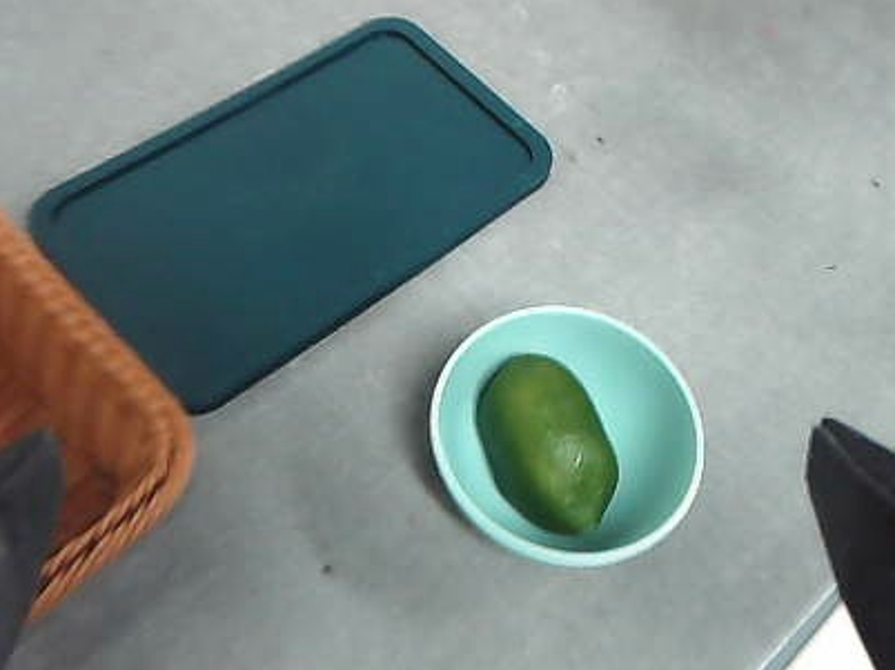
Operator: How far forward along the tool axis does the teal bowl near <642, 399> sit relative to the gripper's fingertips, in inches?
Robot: Around 12.2 inches.
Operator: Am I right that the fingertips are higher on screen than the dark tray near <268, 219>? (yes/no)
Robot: No.
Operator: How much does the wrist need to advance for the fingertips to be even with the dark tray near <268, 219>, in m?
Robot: Around 0.419 meters.
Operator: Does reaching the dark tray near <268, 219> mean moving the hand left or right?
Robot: Left.
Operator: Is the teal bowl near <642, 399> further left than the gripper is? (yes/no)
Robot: No.
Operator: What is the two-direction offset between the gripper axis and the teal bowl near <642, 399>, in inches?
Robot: Right: 3.7 inches / down: 7.1 inches.
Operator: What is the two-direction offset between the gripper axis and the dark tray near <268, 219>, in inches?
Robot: Left: 3.8 inches / down: 5.1 inches.
